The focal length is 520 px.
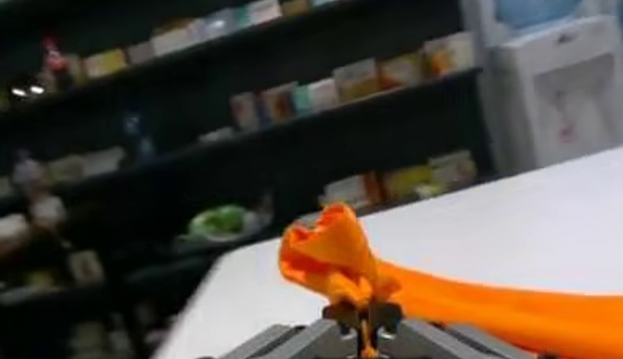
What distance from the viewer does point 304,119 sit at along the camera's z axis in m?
1.702

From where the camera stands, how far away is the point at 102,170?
192.2cm

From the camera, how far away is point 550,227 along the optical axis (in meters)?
0.457

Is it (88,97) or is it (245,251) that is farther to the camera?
(88,97)

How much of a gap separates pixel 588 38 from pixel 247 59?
1.122 meters

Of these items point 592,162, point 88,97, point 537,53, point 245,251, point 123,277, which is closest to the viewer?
point 592,162

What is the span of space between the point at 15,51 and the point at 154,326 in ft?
3.794

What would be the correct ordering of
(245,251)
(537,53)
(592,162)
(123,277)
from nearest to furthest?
(592,162) → (245,251) → (537,53) → (123,277)

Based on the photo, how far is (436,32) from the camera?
1.829m

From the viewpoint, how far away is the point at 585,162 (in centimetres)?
58.4

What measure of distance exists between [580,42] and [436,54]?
1.393ft

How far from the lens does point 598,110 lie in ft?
4.899

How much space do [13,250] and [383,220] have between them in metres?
1.125

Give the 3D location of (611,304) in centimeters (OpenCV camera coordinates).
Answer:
(18.0, 7.5, 30.3)

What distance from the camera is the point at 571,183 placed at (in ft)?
1.769

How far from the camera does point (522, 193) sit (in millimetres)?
558

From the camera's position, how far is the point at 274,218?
2.002 meters

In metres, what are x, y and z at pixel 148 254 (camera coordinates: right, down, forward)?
(-0.596, 0.277, 1.942)

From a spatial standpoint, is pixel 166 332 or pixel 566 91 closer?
pixel 566 91

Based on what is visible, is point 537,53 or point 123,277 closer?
point 537,53

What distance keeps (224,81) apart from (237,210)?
493mm

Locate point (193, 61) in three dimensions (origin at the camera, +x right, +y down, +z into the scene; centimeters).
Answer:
(-42.9, -43.1, 192.9)

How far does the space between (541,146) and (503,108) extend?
0.243 meters
